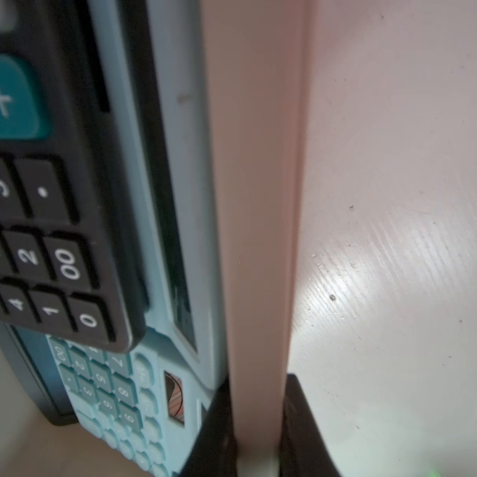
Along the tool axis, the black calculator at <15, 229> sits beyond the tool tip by 0.013 meters.
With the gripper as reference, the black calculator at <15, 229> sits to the left.
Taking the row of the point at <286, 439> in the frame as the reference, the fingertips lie above it.
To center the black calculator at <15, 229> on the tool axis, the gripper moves 0.079 meters left and 0.053 meters up.
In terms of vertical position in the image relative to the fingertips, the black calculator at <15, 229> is further up.
